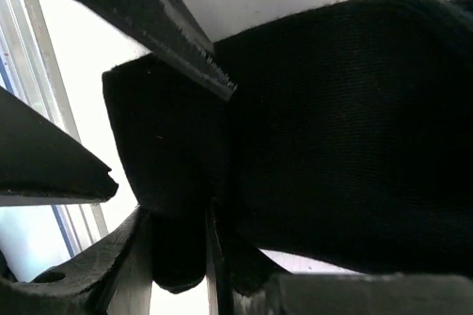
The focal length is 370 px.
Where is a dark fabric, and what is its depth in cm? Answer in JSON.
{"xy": [354, 159], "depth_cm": 10.1}
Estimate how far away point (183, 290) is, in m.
0.136
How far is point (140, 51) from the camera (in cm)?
15.6
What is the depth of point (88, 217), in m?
0.282
